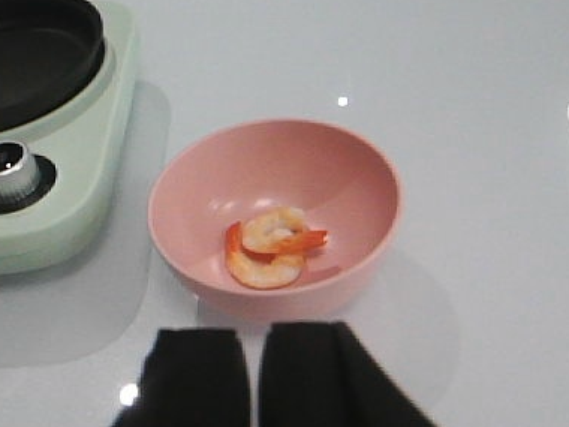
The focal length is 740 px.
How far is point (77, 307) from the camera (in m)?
0.42
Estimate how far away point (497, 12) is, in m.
0.60
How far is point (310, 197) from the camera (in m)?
0.43
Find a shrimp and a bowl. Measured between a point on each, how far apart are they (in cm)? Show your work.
Shrimp: pixel (253, 270), depth ≈ 40.1 cm
Bowl: pixel (247, 168), depth ≈ 43.0 cm
Gap across the image ≈ 5.6 cm
Depth gap = 43.0 − 40.1 = 2.9 cm
Straight-line distance = √(gap across the image² + depth gap²) = √(5.6² + 2.9²) = 6.3 cm
